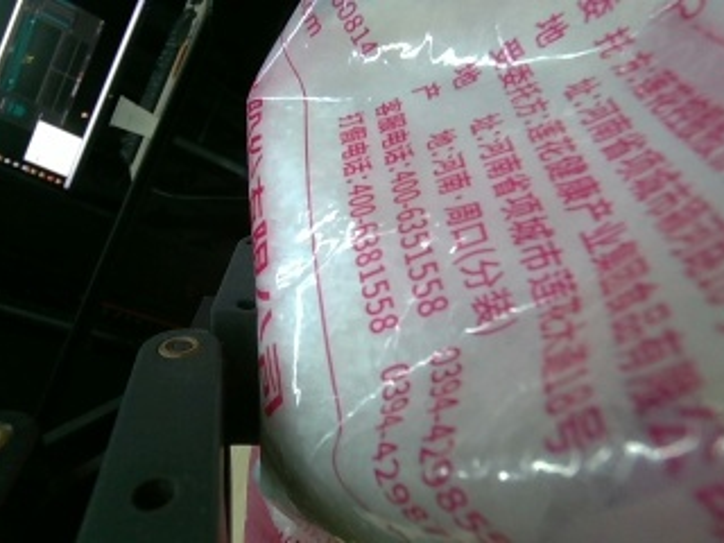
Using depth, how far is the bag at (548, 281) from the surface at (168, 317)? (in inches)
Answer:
Looks like 77.6 inches.
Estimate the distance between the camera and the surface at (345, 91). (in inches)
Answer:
Estimated at 3.8 inches.
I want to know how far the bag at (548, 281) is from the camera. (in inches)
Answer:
Depth: 2.8 inches.
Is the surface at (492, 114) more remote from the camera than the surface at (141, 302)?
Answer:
nope
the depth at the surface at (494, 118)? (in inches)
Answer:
Its depth is about 3.4 inches.
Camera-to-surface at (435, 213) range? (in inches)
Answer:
That's 3.2 inches.
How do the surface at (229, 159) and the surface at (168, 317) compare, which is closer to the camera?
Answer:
The surface at (229, 159) is closest.
